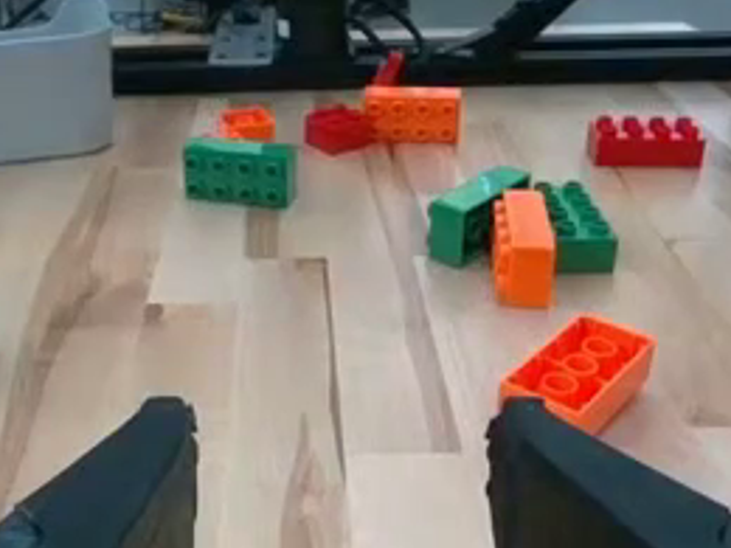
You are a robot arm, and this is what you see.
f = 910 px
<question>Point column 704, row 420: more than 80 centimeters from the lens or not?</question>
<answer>no</answer>
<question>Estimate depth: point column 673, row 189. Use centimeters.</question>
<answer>55.5 centimeters</answer>
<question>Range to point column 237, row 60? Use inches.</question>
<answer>28.0 inches</answer>
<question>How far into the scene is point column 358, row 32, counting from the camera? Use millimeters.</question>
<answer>784 millimeters</answer>
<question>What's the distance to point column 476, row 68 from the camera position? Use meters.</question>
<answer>0.724 meters</answer>
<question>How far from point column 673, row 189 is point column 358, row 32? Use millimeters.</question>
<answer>334 millimeters</answer>
